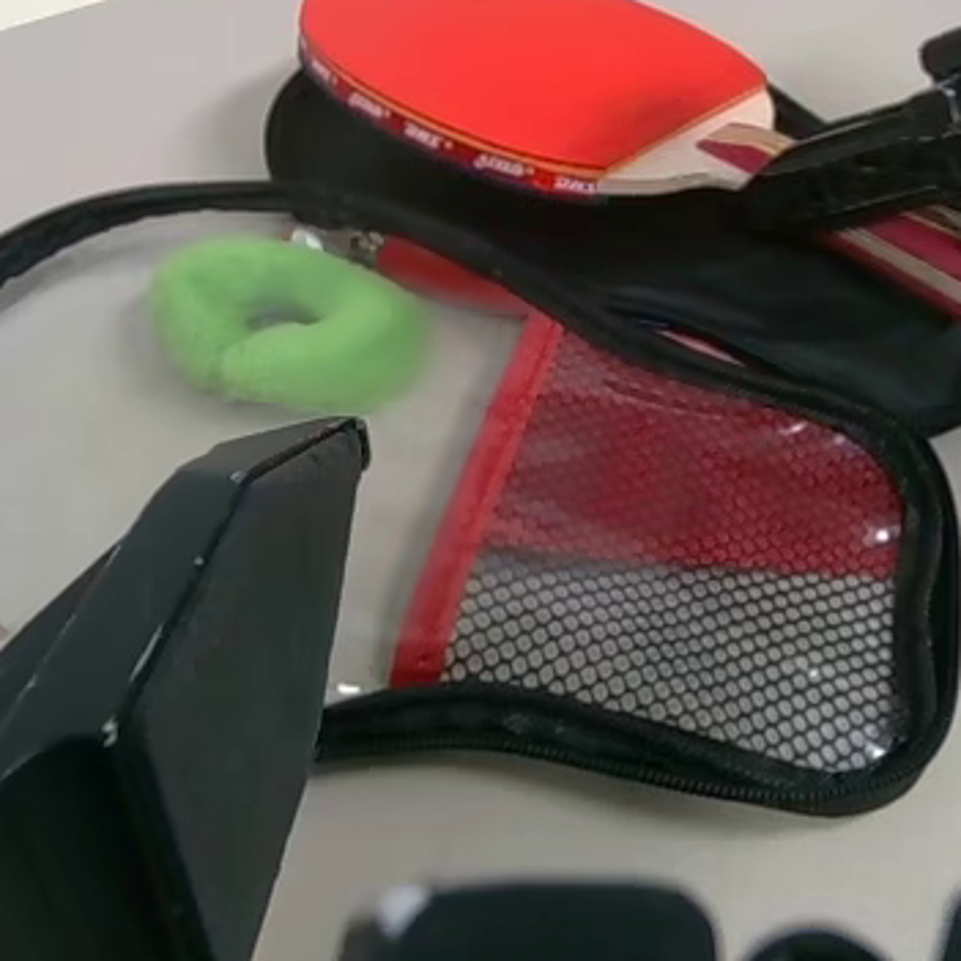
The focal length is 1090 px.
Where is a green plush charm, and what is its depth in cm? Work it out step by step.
Position in the image: (261, 318)
Edge pixels: (152, 301), (424, 349)
Size in pixels = √((424 − 152)² + (349 − 301)²) = 276 px
Actual size ≈ 7.4 cm
Depth = focal length × actual size ÷ size in pixels = 1090 × 7.4 ÷ 276 = 29.2 cm
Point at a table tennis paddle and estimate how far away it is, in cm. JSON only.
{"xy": [680, 124], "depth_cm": 35.9}
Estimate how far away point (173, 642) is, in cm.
6.3
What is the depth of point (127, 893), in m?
0.062
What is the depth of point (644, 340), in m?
0.310
